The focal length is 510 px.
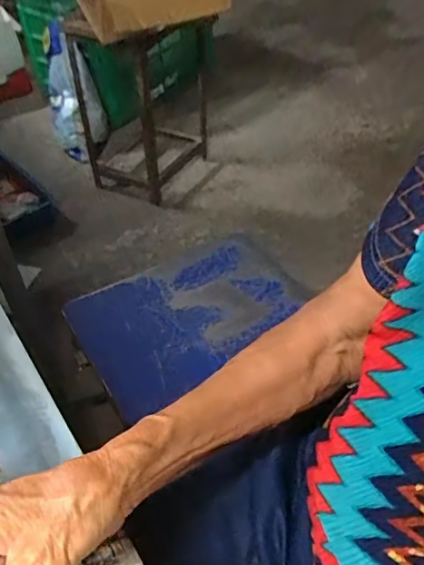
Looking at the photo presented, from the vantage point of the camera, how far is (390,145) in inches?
72.04

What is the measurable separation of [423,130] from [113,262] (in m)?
1.12

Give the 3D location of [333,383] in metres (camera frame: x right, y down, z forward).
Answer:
(0.081, 0.073, 0.351)

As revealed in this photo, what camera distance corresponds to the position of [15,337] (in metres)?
0.39

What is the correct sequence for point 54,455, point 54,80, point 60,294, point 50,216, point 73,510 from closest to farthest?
point 73,510 < point 54,455 < point 60,294 < point 50,216 < point 54,80

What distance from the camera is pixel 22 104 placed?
2.37m

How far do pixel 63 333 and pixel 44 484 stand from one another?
3.406ft

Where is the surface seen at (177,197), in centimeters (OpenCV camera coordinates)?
(-12.4, -24.2, 170.0)

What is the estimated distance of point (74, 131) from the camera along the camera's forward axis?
1.94 m

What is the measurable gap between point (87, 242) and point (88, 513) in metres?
1.44

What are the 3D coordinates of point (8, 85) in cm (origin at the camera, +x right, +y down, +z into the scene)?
(-96.1, -86.4, 250.2)

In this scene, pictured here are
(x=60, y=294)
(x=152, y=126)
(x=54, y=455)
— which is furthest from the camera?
(x=152, y=126)

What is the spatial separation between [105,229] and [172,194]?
257 millimetres

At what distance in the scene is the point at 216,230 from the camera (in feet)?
5.11

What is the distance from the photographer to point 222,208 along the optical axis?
163.4 centimetres

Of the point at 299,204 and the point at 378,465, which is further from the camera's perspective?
the point at 299,204

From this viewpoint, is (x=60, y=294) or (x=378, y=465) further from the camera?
(x=60, y=294)

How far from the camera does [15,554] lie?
0.20 meters

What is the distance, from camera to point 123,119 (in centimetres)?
210.1

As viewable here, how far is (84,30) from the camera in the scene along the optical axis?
165.8 cm

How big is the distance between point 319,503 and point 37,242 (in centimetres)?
142.3

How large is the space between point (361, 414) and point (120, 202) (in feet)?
5.11

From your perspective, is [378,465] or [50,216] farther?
[50,216]
